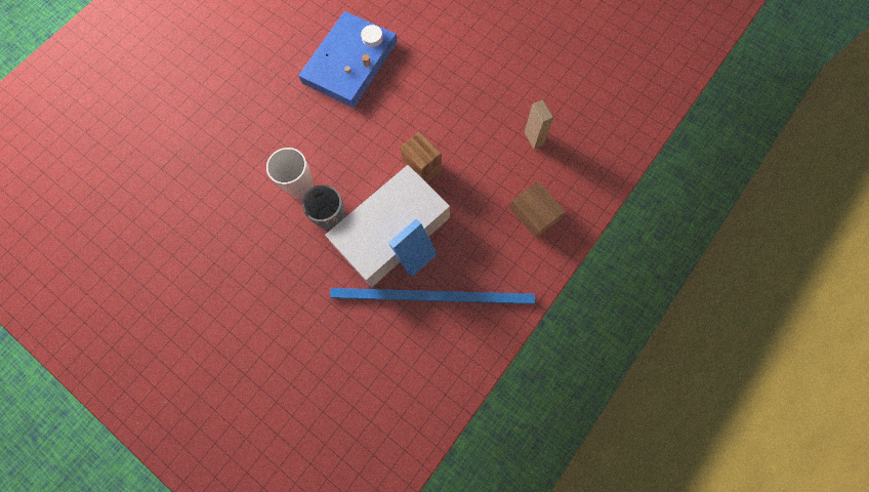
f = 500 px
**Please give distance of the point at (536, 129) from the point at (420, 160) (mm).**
155mm

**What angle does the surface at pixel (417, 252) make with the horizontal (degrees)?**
70°

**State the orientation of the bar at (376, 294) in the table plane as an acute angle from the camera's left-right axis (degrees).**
2°

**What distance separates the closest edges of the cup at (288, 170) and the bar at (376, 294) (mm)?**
127mm

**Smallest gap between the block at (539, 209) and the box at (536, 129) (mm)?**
59mm

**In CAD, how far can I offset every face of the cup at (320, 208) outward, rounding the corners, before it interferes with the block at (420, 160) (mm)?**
96mm

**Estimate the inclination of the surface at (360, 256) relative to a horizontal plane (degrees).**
0°

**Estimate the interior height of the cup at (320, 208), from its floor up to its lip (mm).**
50mm

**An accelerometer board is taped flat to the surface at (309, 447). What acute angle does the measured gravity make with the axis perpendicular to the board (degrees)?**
0°

